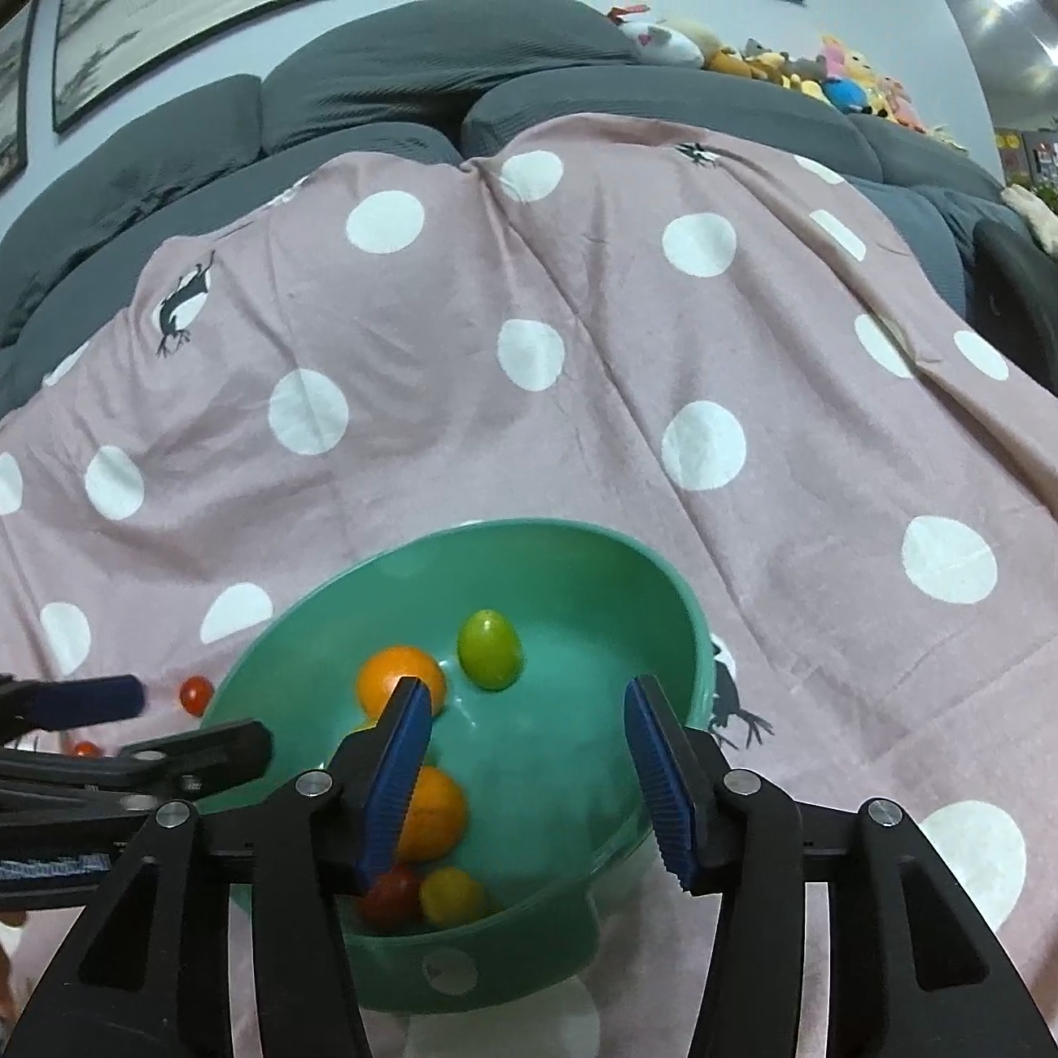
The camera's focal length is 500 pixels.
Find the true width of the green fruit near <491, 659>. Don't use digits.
three centimetres

